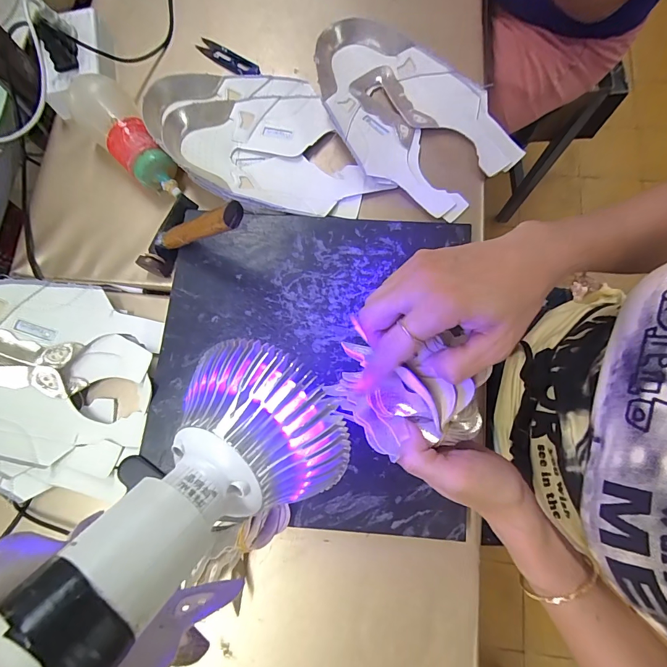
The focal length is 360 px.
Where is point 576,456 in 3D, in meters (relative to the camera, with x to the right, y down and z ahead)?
(0.198, 0.100, 0.296)

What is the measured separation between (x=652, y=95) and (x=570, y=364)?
162.8 cm

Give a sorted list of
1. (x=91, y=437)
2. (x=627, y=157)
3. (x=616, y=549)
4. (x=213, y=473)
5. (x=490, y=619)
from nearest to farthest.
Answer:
1. (x=213, y=473)
2. (x=616, y=549)
3. (x=91, y=437)
4. (x=490, y=619)
5. (x=627, y=157)

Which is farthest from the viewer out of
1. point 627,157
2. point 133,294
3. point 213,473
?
point 627,157

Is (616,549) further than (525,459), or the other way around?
(525,459)

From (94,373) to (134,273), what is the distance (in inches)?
4.59

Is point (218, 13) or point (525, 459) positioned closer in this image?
point (525, 459)

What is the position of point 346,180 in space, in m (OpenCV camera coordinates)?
(0.015, -0.176, 0.417)

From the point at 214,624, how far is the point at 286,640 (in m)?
0.07

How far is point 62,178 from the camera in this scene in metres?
0.44

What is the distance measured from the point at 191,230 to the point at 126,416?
201 millimetres

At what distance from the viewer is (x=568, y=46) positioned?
1.911 feet

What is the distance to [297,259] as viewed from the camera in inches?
14.93

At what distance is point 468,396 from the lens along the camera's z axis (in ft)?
0.74

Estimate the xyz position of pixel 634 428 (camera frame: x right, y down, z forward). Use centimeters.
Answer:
(16.7, 5.2, 20.1)

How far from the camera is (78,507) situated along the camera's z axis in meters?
0.36

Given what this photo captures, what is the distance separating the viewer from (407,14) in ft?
1.72

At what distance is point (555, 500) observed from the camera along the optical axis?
330 mm

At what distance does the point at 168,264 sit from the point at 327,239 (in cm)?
17.5

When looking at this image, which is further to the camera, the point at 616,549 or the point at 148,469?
the point at 148,469

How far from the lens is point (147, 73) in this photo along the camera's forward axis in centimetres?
46.1

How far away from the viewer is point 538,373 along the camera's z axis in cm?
36.7

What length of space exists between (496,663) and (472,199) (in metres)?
1.15
